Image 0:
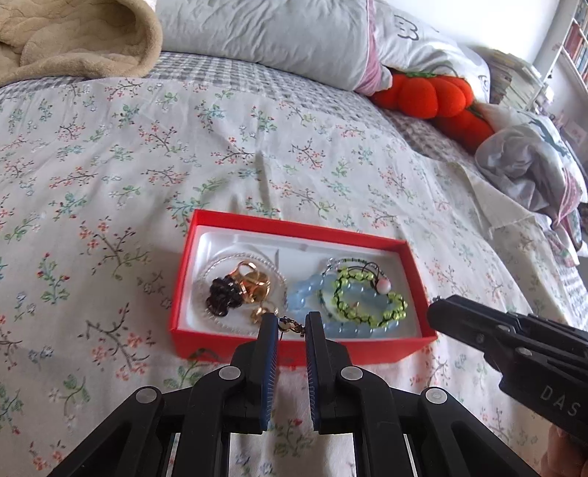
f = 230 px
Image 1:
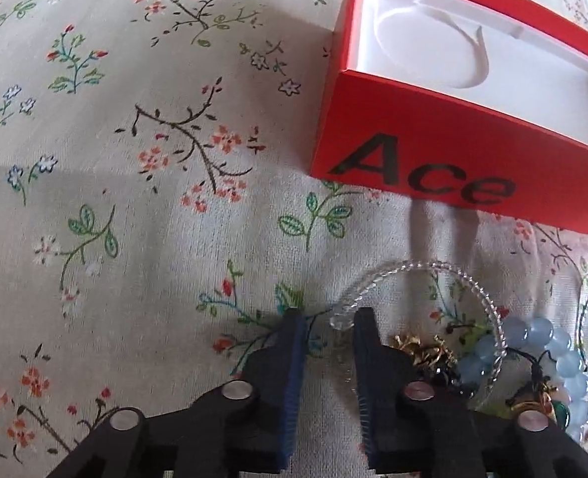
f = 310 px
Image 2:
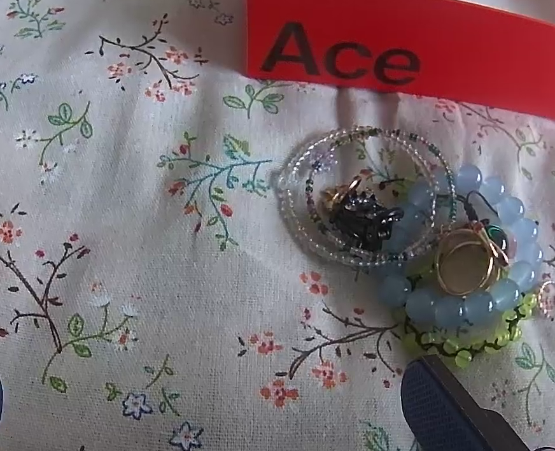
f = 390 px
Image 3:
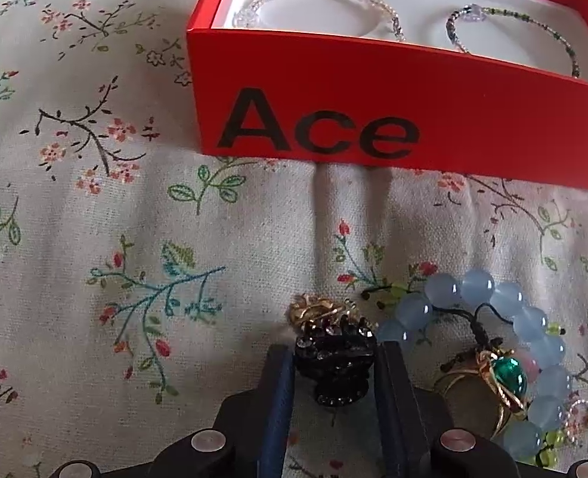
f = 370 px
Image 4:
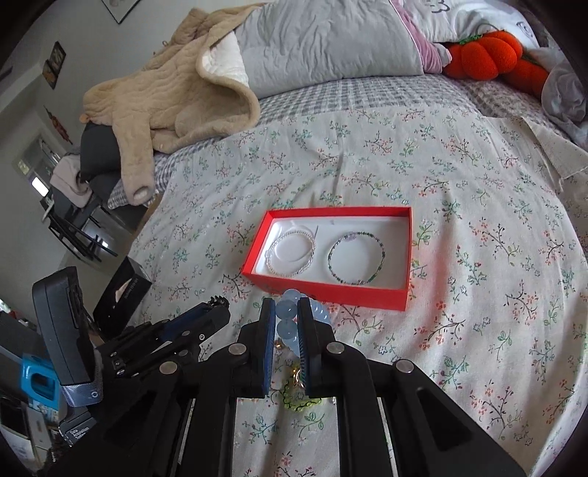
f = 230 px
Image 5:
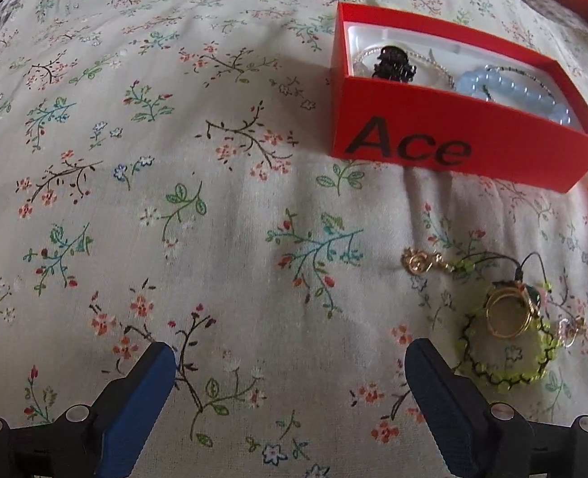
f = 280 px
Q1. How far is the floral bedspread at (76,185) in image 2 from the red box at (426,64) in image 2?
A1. Around 16.4 cm.

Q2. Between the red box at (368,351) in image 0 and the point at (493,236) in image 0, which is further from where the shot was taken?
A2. The point at (493,236) in image 0, I'd say.

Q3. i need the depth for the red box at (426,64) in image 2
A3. About 20.1 cm.

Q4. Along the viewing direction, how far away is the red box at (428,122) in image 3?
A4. Somewhere near 14.5 cm.

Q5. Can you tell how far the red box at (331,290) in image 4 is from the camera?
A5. It's 21.4 cm away.

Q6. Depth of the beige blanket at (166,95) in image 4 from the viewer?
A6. The camera is 74.9 cm from the beige blanket at (166,95) in image 4.

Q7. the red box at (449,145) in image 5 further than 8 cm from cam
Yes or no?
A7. Yes

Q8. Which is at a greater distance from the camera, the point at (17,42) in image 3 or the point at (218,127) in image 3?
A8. The farther one is the point at (17,42) in image 3.

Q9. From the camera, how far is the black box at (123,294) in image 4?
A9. It's 38.2 cm away.

